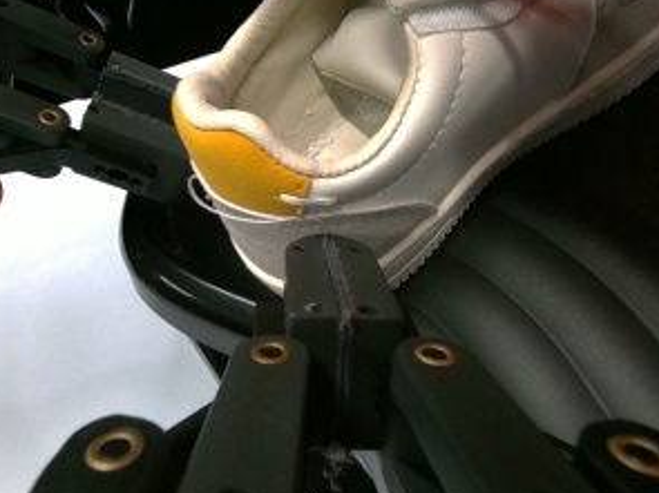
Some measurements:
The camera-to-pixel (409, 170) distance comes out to 4.0 inches.
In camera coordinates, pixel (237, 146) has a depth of 3.6 inches.
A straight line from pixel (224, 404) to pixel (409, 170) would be 2.5 inches long.
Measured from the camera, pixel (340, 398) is 3.1 inches away.
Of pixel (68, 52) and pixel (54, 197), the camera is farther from pixel (54, 197).
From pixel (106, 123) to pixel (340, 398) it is 3.6 inches.
